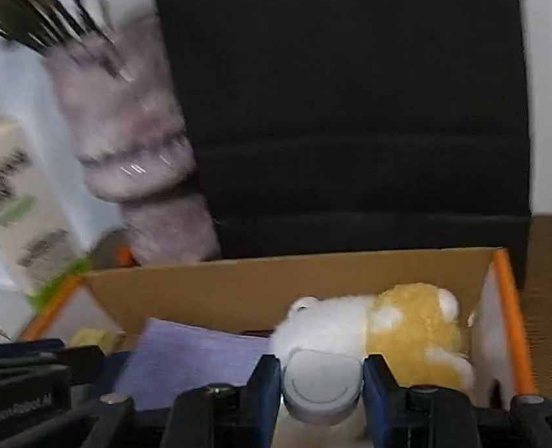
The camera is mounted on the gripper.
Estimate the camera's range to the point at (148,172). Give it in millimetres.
401 millimetres

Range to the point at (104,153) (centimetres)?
39.1 centimetres

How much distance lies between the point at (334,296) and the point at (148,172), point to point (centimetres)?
19.3 centimetres

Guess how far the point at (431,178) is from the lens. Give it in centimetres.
31.5 centimetres

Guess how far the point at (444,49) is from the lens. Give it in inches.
10.4 inches

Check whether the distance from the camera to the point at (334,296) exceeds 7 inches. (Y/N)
Y

